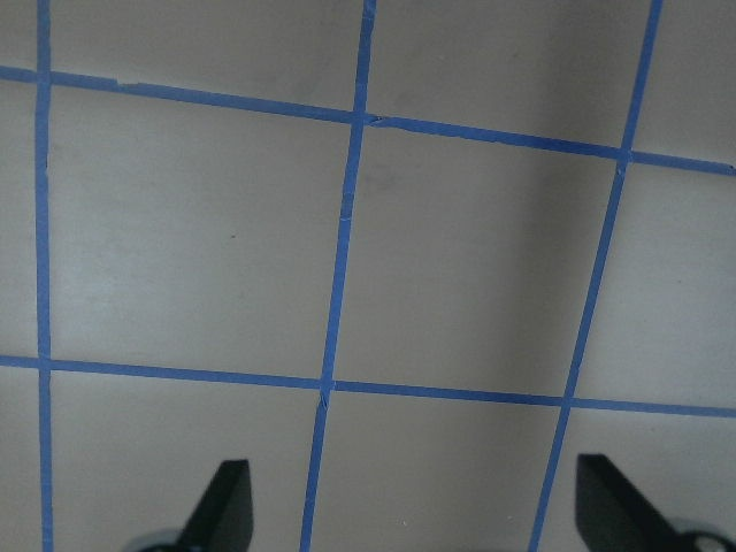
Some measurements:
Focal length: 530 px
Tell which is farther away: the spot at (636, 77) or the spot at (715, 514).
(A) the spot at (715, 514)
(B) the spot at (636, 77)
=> A
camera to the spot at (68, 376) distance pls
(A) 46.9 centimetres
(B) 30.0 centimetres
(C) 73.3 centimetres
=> A
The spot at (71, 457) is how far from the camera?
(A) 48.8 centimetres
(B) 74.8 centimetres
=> A
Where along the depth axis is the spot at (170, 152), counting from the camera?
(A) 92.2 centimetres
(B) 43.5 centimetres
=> B
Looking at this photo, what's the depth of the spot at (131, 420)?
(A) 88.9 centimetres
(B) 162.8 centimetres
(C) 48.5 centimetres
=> C
